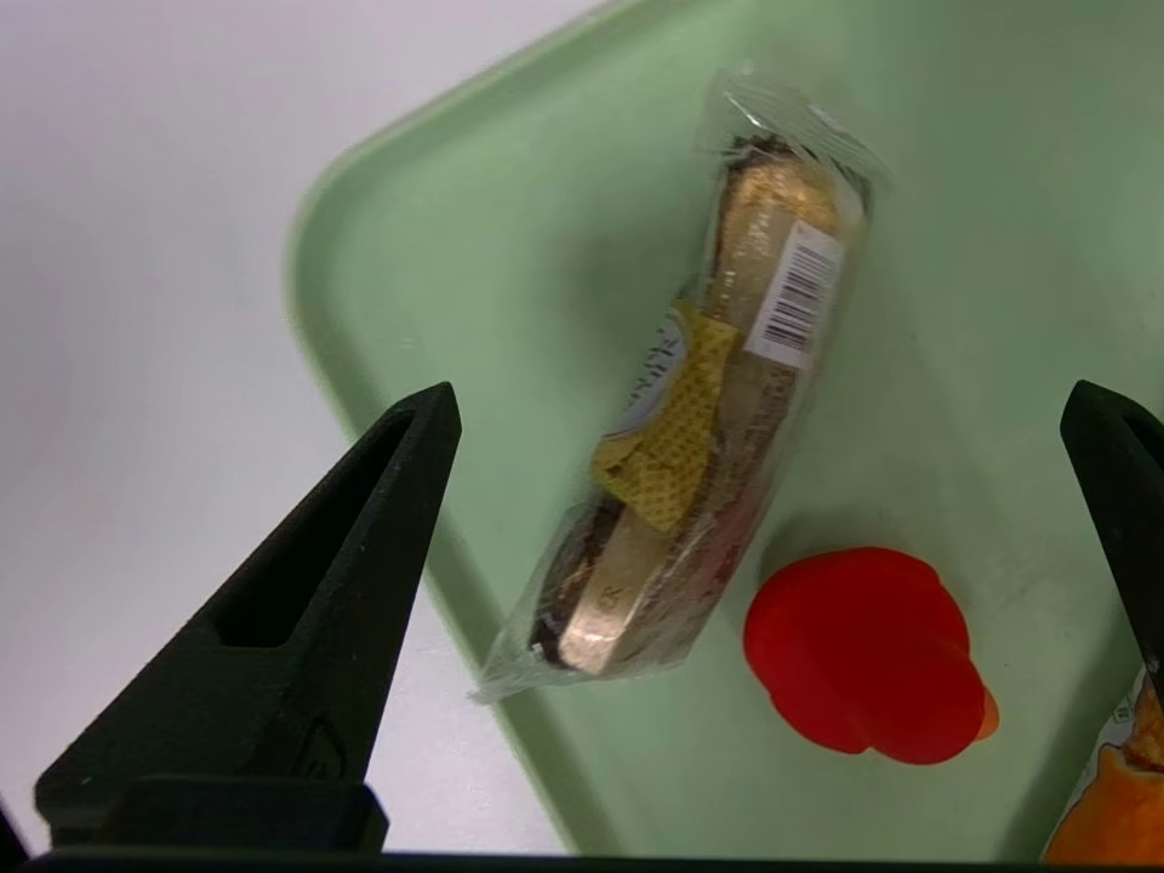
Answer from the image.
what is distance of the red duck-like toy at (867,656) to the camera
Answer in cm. About 16 cm from the camera.
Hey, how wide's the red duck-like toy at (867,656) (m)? Something like 0.04 m.
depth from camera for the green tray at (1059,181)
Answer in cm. Its depth is about 18 cm.
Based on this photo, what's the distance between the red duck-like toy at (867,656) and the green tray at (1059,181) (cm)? Just about 11 cm.
